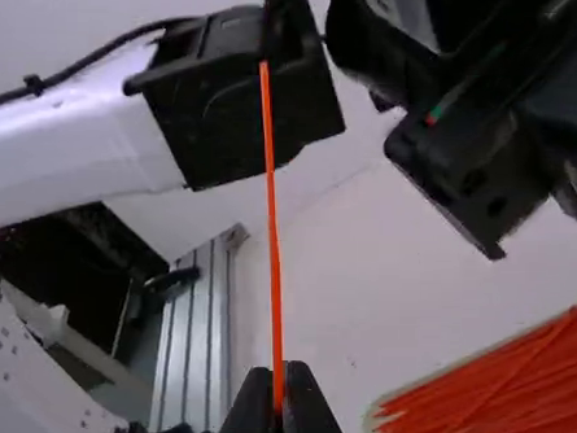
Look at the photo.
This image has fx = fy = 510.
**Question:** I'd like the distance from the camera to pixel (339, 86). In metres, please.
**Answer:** 0.767 m

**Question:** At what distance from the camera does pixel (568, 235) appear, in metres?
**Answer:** 0.549 m

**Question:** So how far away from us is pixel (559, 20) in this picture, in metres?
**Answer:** 0.124 m

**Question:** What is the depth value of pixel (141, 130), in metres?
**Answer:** 0.210 m

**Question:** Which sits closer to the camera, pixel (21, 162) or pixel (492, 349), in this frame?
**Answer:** pixel (21, 162)

